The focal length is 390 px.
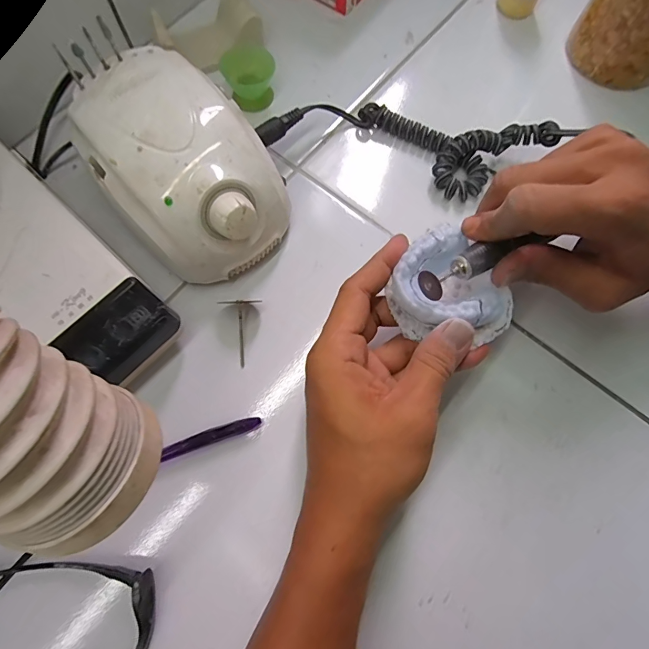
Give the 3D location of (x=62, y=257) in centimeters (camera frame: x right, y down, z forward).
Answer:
(-15.3, -3.9, 22.9)

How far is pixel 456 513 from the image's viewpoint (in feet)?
0.842

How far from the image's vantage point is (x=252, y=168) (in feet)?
0.833

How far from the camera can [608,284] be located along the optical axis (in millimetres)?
218

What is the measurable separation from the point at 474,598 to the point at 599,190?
246 millimetres

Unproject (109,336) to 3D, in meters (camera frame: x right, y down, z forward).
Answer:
(-0.123, 0.007, 0.224)

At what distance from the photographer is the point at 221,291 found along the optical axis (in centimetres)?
29.8

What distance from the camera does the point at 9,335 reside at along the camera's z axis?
114 millimetres

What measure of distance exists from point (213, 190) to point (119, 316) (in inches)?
3.65

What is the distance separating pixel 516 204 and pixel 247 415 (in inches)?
8.06

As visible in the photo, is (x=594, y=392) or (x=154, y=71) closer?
(x=154, y=71)

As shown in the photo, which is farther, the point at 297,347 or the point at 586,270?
the point at 297,347

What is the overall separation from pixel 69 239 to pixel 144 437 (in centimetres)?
14.8

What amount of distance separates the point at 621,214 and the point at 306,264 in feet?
0.642

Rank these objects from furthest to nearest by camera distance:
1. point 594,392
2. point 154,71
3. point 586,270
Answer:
point 594,392 → point 154,71 → point 586,270

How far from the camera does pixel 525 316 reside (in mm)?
296

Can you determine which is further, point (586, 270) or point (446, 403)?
point (446, 403)

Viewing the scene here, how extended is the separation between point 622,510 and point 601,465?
0.030 meters

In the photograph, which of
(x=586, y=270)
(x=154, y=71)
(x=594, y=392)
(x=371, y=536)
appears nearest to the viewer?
(x=371, y=536)

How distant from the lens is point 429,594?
0.797ft

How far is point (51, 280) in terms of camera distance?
0.737 feet

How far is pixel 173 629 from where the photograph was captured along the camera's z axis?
0.235 metres

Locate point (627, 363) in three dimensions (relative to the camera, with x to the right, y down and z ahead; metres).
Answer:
(0.222, 0.028, 0.288)
